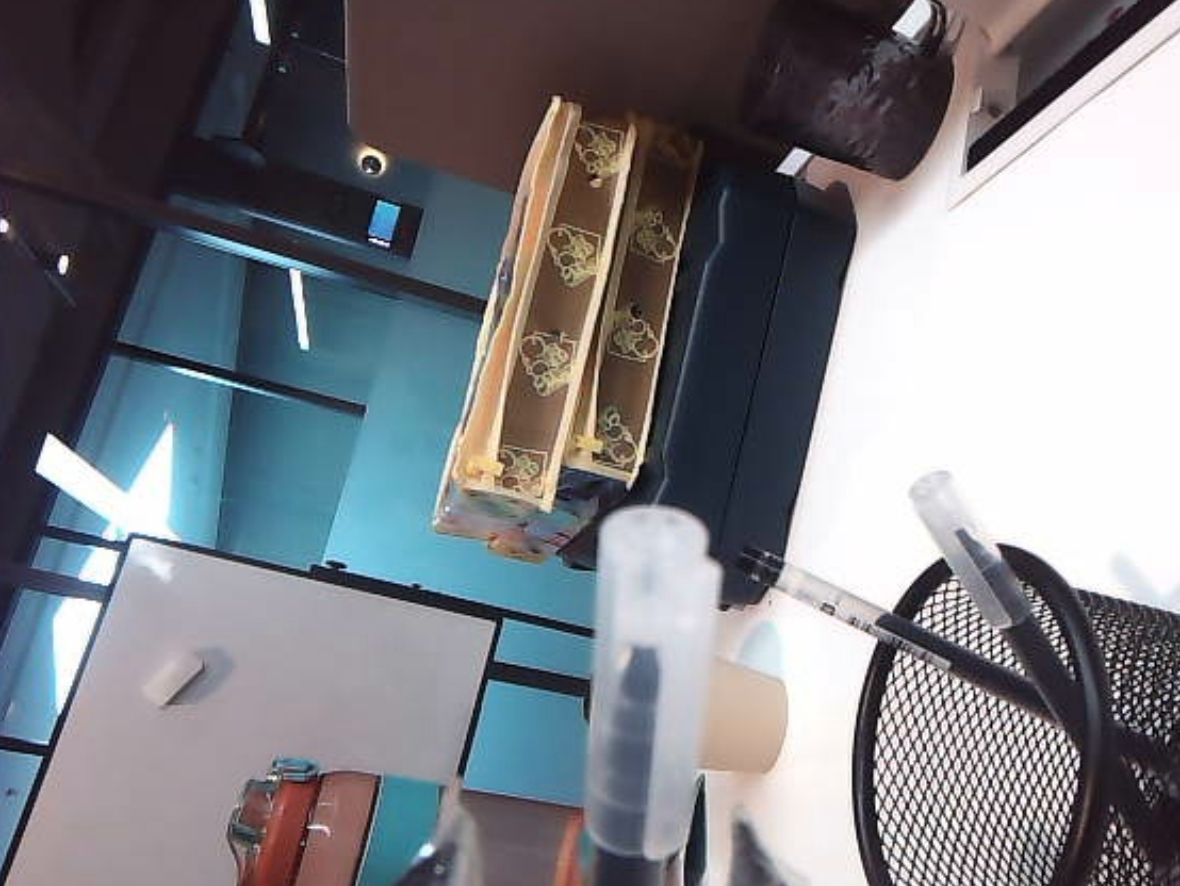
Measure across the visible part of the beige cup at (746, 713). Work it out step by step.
Real size ≈ 5.3 cm
Opposite edges: (738, 769), (753, 670)
Size in pixels = √((753 − 738)² + (769 − 670)²) = 100 px
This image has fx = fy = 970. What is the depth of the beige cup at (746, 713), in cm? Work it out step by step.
Depth = focal length × real size / size in pixels = 970 × 5.3 / 100 = 51.4 cm
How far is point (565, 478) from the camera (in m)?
0.617
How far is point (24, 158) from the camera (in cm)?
352.5
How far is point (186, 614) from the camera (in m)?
2.500
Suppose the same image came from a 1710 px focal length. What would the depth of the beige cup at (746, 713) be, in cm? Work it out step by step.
Depth = focal length × real size / size in pixels = 1710 × 5.3 / 100 = 90.6 cm
